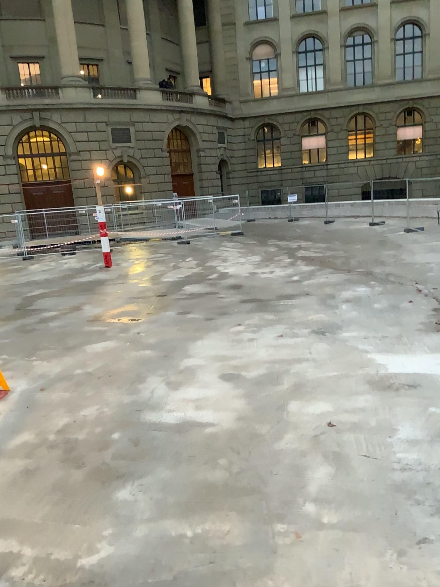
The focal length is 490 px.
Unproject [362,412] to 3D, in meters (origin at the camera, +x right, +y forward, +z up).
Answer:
(1.29, 4.37, -1.13)

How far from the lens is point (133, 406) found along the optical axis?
4.91m

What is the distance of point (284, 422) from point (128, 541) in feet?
5.73

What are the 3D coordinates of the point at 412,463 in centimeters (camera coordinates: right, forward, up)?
(144, 362, -131)

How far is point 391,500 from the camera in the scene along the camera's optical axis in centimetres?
327

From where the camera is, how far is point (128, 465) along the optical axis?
394 cm

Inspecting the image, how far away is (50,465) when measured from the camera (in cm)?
403

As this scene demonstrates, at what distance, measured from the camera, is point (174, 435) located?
430 centimetres

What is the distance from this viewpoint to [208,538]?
10.1ft

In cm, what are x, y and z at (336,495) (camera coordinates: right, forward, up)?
(81, 336, -144)

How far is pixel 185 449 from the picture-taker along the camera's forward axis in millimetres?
4082

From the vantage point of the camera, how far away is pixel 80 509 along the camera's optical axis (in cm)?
347

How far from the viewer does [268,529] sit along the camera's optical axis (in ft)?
10.2

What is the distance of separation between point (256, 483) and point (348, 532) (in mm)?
769
